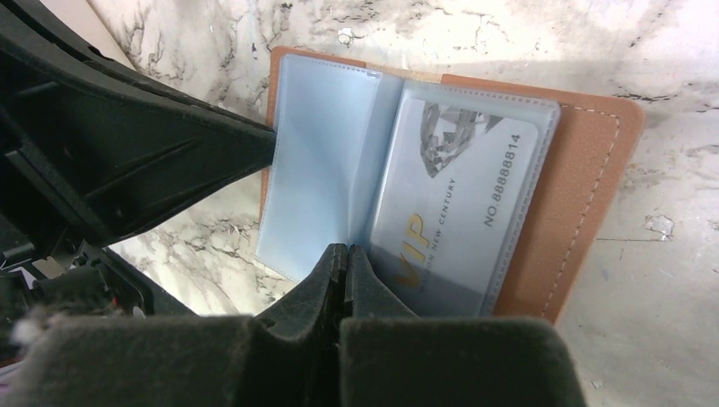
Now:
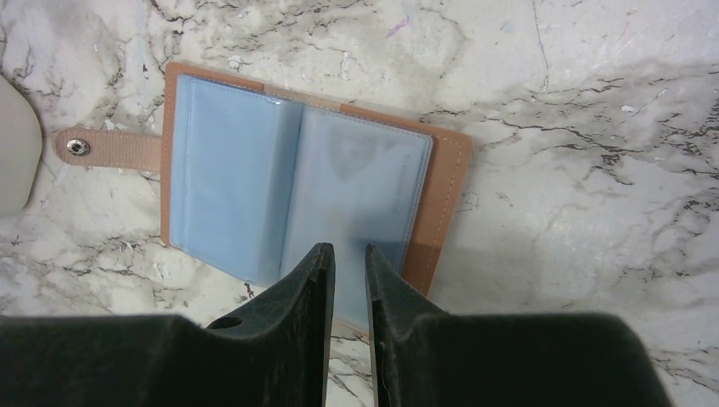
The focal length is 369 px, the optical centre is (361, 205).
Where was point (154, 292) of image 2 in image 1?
[257, 278]
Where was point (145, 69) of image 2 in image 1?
[254, 48]
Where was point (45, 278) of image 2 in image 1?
[171, 248]
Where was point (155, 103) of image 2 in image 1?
[262, 85]
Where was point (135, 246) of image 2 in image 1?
[241, 230]
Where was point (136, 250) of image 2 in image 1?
[242, 234]
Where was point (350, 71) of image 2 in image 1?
[489, 42]
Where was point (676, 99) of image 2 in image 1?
out of view
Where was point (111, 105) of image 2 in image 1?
[223, 88]
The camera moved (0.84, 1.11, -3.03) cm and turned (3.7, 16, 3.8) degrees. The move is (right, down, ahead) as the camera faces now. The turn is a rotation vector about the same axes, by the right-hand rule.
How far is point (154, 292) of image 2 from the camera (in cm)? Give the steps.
In image 1: (257, 278)
Lens distortion: small
With the camera's turn undone = (257, 278) rotated by (-3.7, -16, -3.8) degrees = (137, 326)
Parallax in y = 326 - 292 = 34 px
Pixels from centre = 326 - 205 = 121 px
Depth = (focal length * move down - pixels from centre * move ahead) / parallax = (369 * 1.11 - 121 * (-3.03)) / 34 = (409.59 - (-366.63)) / 34 = 776.22 / 34 = 22.8 cm
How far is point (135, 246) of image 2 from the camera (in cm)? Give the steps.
In image 1: (241, 230)
Lens distortion: small
With the camera's turn undone = (241, 230) rotated by (-3.7, -16, -3.8) degrees = (114, 273)
Parallax in y = 273 - 246 = 27 px
Pixels from centre = 273 - 205 = 68 px
Depth = (focal length * move down - pixels from centre * move ahead) / parallax = (369 * 1.11 - 68 * (-3.03)) / 27 = (409.59 - (-206.04)) / 27 = 615.63 / 27 = 22.8 cm
